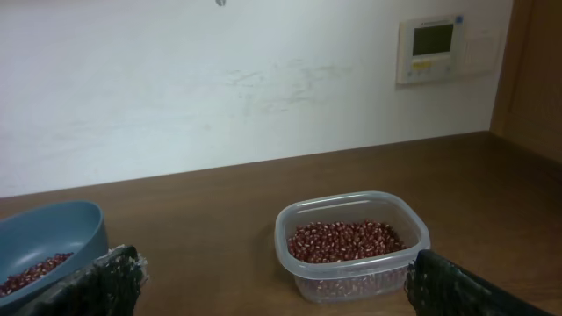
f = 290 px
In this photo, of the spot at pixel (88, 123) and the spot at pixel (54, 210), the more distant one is the spot at pixel (88, 123).
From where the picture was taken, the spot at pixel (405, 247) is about 12.8 inches away.
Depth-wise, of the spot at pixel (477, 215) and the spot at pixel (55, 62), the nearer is the spot at pixel (477, 215).
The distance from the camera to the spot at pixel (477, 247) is 14.4 inches.
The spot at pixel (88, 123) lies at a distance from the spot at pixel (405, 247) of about 24.8 inches.
